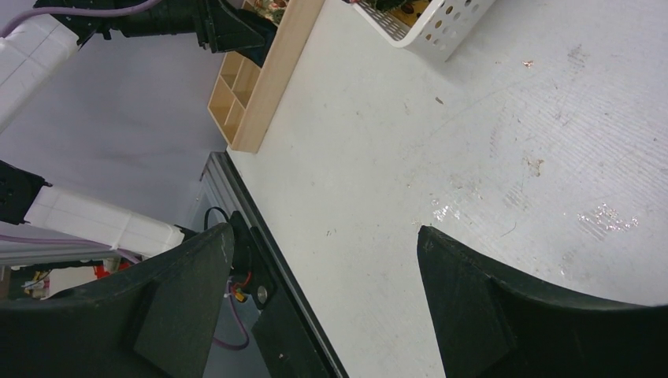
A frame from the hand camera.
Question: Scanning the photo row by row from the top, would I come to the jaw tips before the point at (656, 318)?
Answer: yes

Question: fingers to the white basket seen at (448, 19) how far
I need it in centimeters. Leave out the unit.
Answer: 27.3

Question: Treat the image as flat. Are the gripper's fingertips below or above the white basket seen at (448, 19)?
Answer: below

